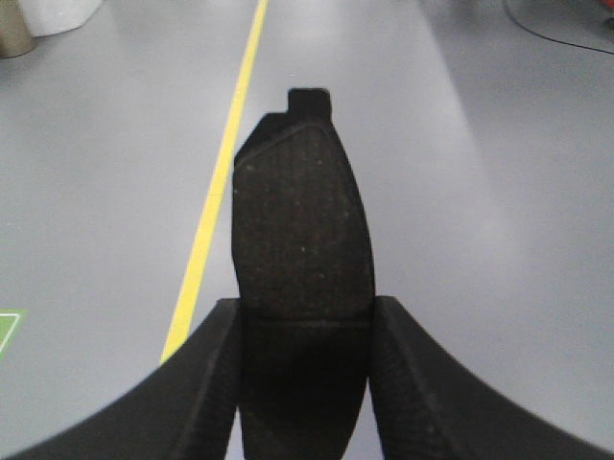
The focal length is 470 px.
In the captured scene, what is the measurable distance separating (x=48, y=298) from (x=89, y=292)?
12.2 cm

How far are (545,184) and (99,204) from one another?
157.9 centimetres

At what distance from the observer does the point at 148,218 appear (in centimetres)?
165.5

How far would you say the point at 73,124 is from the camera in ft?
7.102

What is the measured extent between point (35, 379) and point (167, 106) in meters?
1.359

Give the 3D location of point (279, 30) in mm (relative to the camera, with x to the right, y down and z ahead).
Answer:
(-153, -1083, 2786)

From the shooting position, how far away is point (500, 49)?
7.853ft

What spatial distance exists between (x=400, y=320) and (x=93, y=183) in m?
1.918

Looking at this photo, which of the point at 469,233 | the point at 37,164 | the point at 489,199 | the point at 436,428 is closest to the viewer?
the point at 436,428

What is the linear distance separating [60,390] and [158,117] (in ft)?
4.258

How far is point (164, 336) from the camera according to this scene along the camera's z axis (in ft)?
4.273

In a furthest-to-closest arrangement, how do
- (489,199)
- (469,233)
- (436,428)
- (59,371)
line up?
(489,199), (469,233), (59,371), (436,428)

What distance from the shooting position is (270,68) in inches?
95.72

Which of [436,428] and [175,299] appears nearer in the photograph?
[436,428]

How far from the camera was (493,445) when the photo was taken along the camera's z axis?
0.066 meters

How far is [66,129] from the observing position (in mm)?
2135

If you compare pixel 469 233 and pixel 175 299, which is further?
pixel 469 233

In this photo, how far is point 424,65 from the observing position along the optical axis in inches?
91.89

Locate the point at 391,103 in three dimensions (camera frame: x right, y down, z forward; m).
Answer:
(0.380, -0.489, 2.094)

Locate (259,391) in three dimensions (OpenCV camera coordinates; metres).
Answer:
(-0.012, 0.046, 0.122)

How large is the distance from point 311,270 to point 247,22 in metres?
3.057

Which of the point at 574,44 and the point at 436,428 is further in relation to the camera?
the point at 574,44

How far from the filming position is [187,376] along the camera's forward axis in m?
0.088
